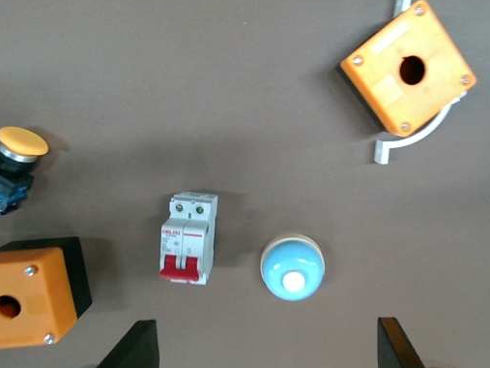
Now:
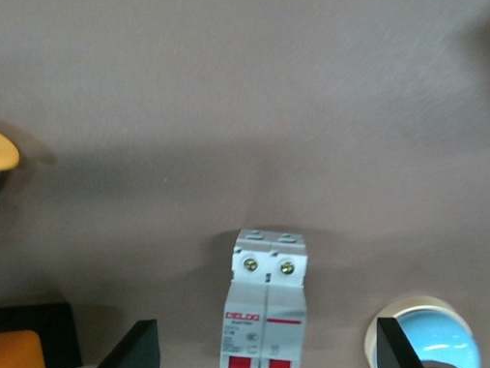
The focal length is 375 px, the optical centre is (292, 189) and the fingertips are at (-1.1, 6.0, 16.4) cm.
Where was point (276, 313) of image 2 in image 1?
[189, 231]
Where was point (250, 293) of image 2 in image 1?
[178, 222]
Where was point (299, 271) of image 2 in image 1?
[206, 211]
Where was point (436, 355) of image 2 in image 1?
[296, 267]
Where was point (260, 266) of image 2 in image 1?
[184, 209]
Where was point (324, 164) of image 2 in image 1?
[231, 152]
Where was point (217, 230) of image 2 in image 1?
[167, 192]
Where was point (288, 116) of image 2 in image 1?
[208, 124]
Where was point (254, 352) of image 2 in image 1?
[178, 251]
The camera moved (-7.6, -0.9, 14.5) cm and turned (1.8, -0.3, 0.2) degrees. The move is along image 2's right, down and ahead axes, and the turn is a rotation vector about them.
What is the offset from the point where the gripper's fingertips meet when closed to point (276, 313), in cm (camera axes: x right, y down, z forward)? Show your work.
In image 1: (189, 231)
Lens distortion: small
Without the rotation = (189, 231) rotated by (-1.8, 0.3, -0.2) degrees = (191, 243)
Parallax in x = 191 − 276 = -85 px
Pixels from centre = 191 − 292 = -101 px
Depth = (focal length × move right − pixels from centre × move ahead) / parallax = (375 × (-7.6) − (-101) × 14.5) / (-85) = (-2850 − (-1464.5)) / (-85) = -1385.5 / (-85) = 16.3 cm
Right of the camera = (x − centre x) × depth / focal length = (276 − 292) × 16.3 / 375 = -0.7 cm
Down from the camera = (y − centre y) × depth / focal length = (313 − 189) × 16.3 / 375 = 5.4 cm
From the fingertips = (right, down, depth) − fingertips = (-0.7, 5.4, 16.3) − (-1.1, 6.0, 16.4) = (0.4, -0.6, -0.1) cm
Would the fingertips close on that exact spot? yes
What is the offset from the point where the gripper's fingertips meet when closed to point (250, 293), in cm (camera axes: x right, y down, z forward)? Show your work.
In image 1: (178, 222)
Lens distortion: small
Without the rotation = (178, 222) rotated by (-1.8, 0.3, -0.2) degrees = (180, 234)
Parallax in x = 180 − 250 = -70 px
Pixels from centre = 180 − 292 = -112 px
Depth = (focal length × move right − pixels from centre × move ahead) / parallax = (375 × (-7.6) − (-112) × 14.5) / (-70) = (-2850 − (-1624)) / (-70) = -1226 / (-70) = 17.5 cm
Right of the camera = (x − centre x) × depth / focal length = (250 − 292) × 17.5 / 375 = -2.0 cm
Down from the camera = (y − centre y) × depth / focal length = (293 − 189) × 17.5 / 375 = 4.9 cm
From the fingertips = (right, down, depth) − fingertips = (-2.0, 4.9, 17.5) − (-1.1, 6.0, 16.4) = (-0.9, -1.1, 1.1) cm
Would the fingertips close on that exact spot? maybe
